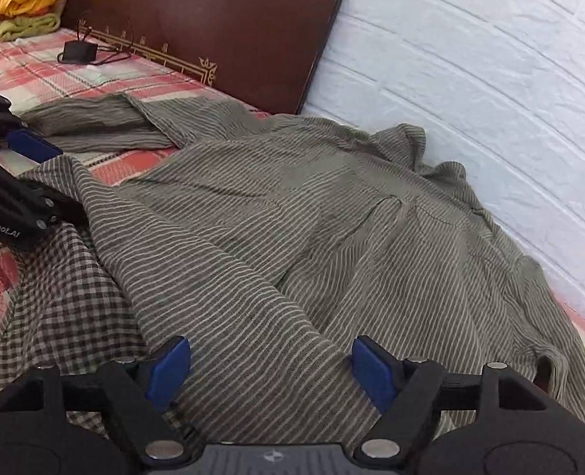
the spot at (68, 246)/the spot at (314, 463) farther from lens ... The spot at (68, 246).
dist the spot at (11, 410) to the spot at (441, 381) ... 10.7 cm.
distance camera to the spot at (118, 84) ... 49.4 cm.
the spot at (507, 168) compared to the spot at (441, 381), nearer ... The spot at (441, 381).
